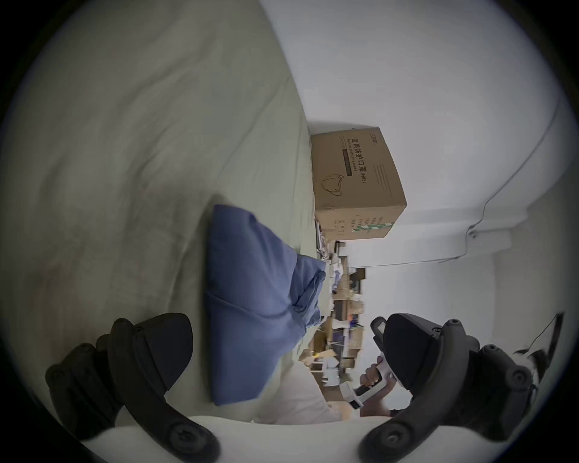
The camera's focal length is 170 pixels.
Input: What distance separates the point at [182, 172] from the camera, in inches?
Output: 4.3in.
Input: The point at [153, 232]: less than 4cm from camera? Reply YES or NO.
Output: NO.
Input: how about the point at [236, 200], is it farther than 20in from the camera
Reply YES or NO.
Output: NO.
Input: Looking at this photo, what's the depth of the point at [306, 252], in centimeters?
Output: 55.9cm.
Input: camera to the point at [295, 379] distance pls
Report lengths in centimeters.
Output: 30.4cm.
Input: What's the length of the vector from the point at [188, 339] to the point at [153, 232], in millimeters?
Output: 67mm.
